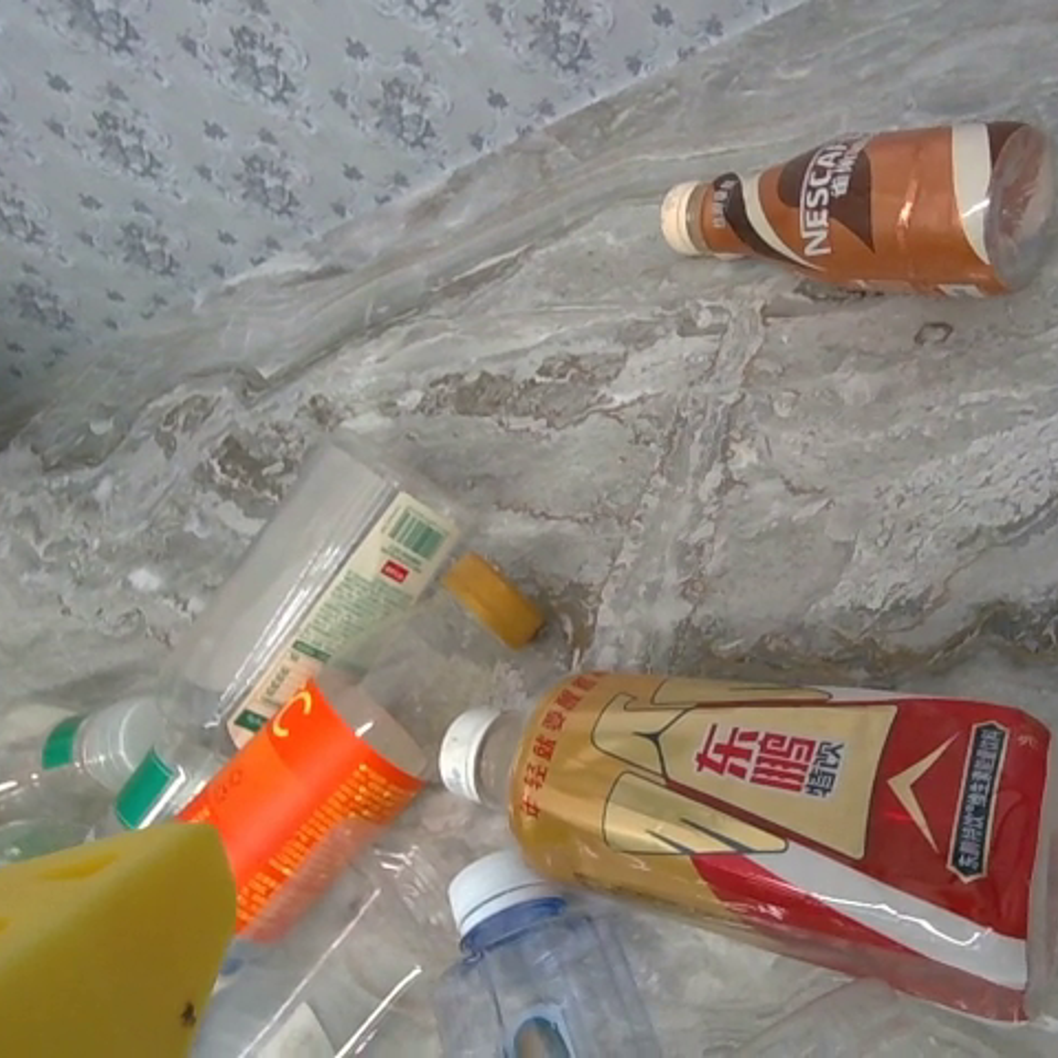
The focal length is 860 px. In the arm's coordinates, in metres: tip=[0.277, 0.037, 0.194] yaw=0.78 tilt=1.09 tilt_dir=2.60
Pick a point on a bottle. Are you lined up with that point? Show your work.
Bottle: pixel (918, 210)
Going straight down, the gripper lands at: (897, 978)
Gap right in the picture: about 0.049 m
Gap up in the picture: about 0.227 m
Picture right, in the arm's axes = (cos(yaw), sin(yaw)) = (cos(0.78), sin(0.78)) = (0.711, 0.703)
Picture up, in the arm's axes = (-sin(yaw), cos(yaw)) = (-0.703, 0.711)
Move = gap right * picture right + gap up * picture up = 0.049 * (0.711, 0.703) + 0.227 * (-0.703, 0.711) = (-0.125, 0.196) m
New position = tip + move = (0.277, 0.037) + (-0.125, 0.196) = (0.152, 0.233) m
Length of the move = sqrt((-0.125)^2 + 0.196^2) = 0.232 m
Lined up (within 0.02 m)? 0.232 >= 0.02, so no
